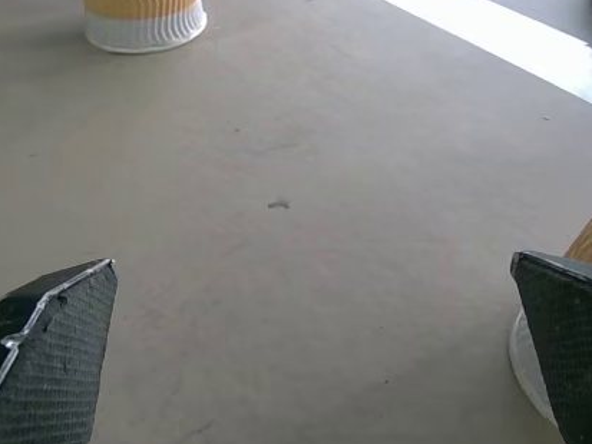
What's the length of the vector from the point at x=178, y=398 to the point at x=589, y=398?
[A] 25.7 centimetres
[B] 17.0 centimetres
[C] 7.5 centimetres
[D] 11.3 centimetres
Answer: D
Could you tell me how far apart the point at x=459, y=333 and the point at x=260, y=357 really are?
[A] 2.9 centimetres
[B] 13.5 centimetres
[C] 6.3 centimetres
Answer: C
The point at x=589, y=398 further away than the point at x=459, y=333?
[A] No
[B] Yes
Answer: A
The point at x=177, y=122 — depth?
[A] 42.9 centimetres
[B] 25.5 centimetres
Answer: B
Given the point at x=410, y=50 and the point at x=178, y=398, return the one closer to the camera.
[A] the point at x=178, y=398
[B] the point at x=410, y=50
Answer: A
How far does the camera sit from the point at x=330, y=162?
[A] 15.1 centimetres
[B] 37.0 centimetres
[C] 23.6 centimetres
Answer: C
